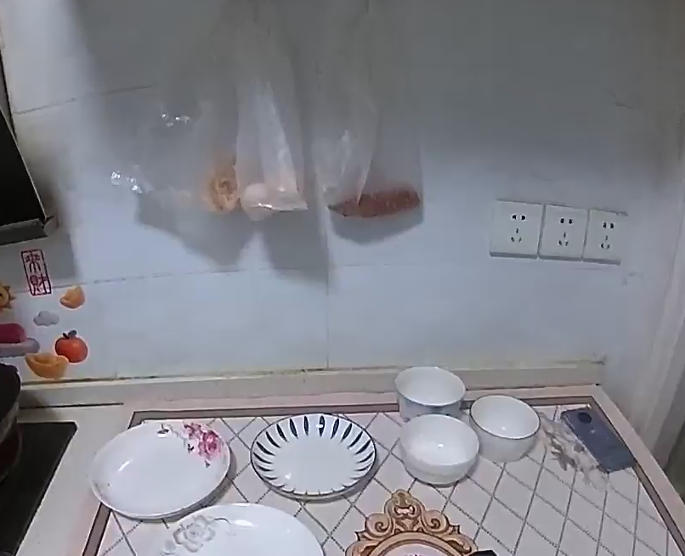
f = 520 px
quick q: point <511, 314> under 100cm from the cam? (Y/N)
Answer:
Y
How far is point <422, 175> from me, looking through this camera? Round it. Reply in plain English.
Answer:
The distance between the lens and point <422, 175> is 75cm.
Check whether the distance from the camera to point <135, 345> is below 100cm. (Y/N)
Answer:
Y
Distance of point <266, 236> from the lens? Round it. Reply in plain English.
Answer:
Seen from the camera, point <266, 236> lies at a depth of 77cm.
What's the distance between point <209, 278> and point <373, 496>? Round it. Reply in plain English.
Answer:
The estimated distance from point <373, 496> to point <209, 278> is 40cm.
